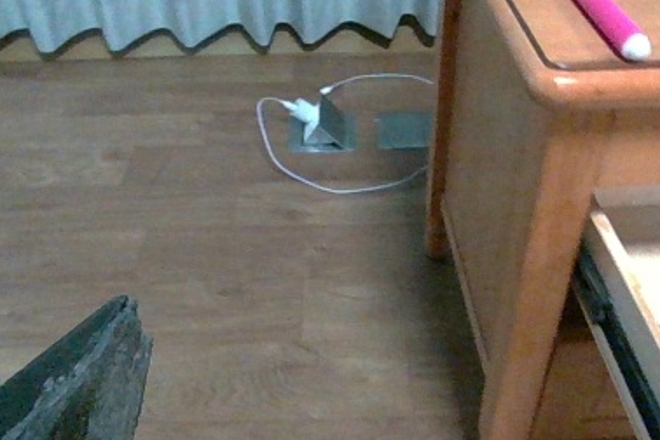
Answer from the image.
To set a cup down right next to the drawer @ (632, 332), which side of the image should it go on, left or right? right
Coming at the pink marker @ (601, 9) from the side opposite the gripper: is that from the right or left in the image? right
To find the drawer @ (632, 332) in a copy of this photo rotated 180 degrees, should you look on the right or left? left
